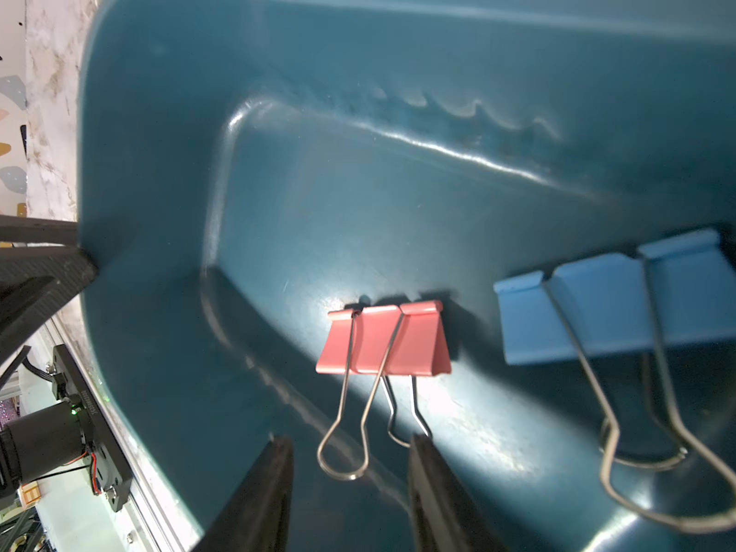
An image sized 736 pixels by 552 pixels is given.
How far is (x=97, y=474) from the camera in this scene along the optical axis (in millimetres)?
343

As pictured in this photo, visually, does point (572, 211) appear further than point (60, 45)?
No

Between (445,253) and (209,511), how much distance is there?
0.129 metres

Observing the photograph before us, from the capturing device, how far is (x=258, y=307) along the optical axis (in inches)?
6.81

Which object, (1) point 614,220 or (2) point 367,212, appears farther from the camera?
(2) point 367,212

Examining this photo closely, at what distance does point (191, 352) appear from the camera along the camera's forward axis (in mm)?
172

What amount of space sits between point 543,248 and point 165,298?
19.0 cm

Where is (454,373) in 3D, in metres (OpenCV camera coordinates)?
(0.033, 0.035, 0.121)

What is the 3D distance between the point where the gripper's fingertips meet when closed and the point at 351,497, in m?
0.058

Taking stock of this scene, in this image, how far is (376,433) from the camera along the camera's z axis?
5.64 inches

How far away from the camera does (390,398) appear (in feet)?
0.447

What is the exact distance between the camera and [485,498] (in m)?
0.121

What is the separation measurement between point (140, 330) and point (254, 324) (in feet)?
0.196

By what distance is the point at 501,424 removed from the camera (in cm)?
11.5

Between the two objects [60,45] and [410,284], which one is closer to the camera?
[410,284]

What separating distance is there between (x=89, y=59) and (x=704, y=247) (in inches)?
8.01

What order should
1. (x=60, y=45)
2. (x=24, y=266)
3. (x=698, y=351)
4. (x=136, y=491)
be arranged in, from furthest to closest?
(x=136, y=491), (x=60, y=45), (x=24, y=266), (x=698, y=351)

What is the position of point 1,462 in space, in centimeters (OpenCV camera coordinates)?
(-35.7, 16.9, 28.1)

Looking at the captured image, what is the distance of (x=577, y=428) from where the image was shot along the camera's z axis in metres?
0.103

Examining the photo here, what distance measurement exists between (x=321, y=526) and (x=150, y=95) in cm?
18.5

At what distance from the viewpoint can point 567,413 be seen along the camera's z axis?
104mm

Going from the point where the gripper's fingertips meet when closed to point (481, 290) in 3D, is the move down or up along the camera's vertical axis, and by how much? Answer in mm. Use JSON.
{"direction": "up", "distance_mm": 46}

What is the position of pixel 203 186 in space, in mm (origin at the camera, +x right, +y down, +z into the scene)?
(-93, -47, 168)

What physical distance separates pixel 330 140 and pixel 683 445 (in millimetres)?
149

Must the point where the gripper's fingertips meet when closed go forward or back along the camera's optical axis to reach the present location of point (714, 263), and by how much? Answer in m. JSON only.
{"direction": "back", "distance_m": 0.017}

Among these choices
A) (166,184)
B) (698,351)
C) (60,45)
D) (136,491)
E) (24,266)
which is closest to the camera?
(698,351)

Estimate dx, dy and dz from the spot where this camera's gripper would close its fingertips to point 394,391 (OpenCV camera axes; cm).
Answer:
(1.6, -0.3, 4.0)
